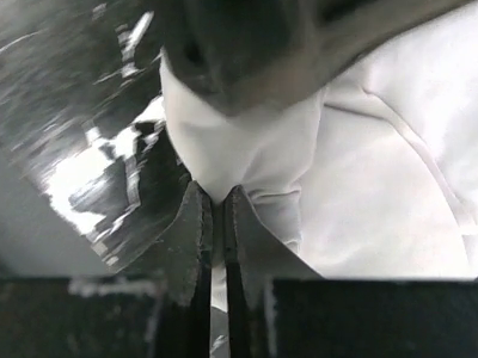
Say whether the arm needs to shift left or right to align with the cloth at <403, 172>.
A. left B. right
B. right
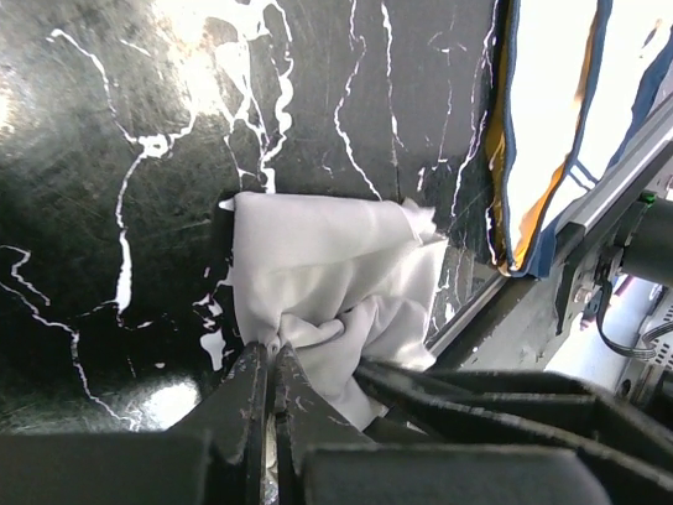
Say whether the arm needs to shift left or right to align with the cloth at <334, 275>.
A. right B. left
A. right
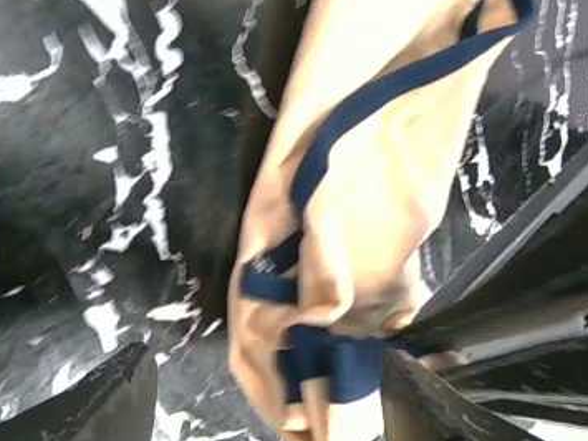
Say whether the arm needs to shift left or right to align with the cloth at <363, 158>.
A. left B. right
B. right
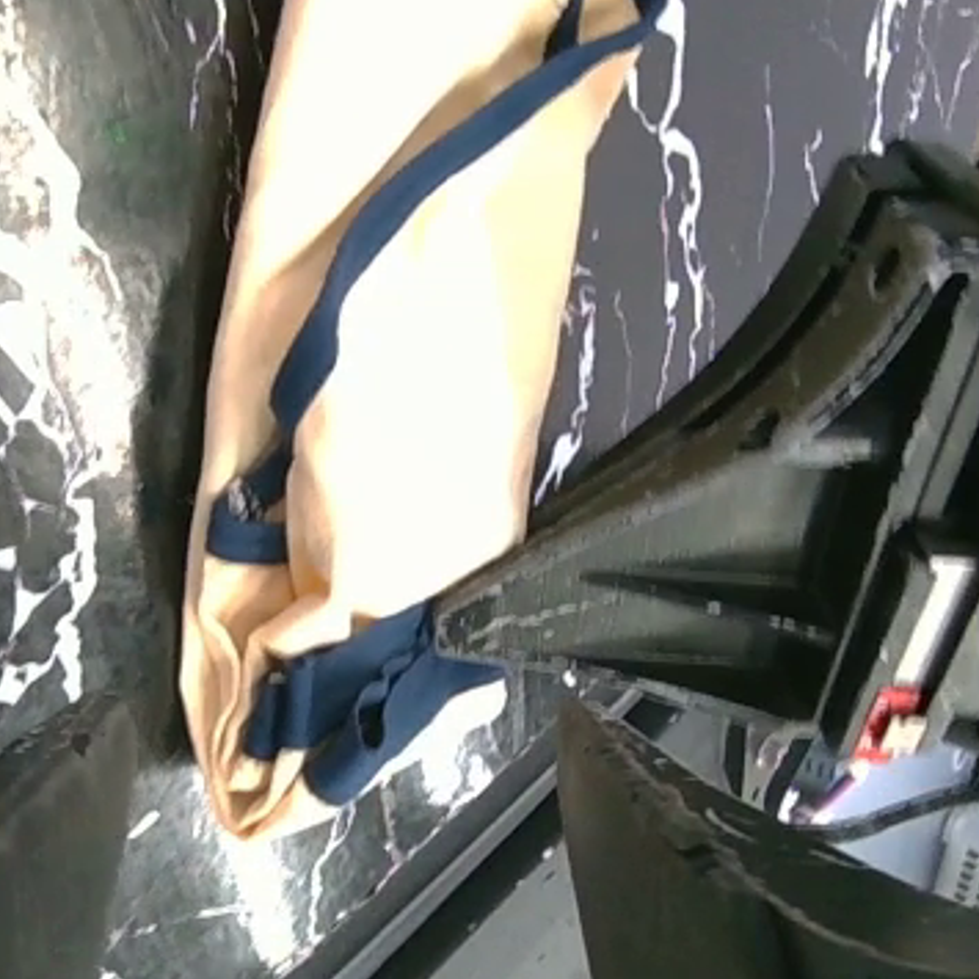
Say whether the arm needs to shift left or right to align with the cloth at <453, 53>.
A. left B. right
B. right
